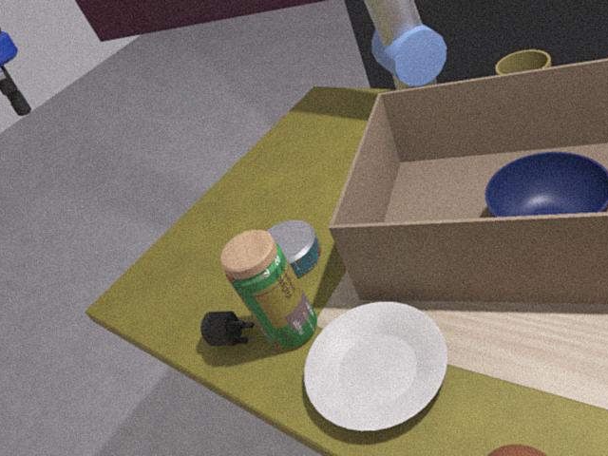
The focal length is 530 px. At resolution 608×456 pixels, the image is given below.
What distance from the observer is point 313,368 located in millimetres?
563

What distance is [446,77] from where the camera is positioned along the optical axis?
110.0 centimetres

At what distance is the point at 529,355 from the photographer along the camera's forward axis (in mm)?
504

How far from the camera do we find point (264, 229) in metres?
0.796

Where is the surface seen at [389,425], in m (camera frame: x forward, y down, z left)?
(0.484, 0.180, -0.079)

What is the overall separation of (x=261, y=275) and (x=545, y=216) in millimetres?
272

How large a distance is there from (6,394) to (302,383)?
6.166ft

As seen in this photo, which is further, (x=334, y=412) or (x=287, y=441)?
(x=287, y=441)

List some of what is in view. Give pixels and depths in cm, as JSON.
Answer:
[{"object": "jar", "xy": [269, 288], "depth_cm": 54.6}, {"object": "bowl", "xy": [549, 186], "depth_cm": 62.8}, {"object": "charger", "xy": [223, 329], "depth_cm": 62.2}, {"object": "plate", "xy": [375, 366], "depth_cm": 55.2}]

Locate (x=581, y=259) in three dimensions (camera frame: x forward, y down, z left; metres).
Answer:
(0.484, 0.029, -0.256)

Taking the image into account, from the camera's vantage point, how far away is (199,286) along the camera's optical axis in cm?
75.2

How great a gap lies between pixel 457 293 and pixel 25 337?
2159 millimetres

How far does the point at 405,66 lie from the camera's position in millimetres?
745

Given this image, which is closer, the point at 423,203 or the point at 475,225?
the point at 475,225

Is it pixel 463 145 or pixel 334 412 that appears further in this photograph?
pixel 463 145

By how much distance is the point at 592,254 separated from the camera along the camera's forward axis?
0.475 meters

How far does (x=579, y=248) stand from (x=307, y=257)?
1.054ft

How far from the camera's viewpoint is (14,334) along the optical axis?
228.4 centimetres
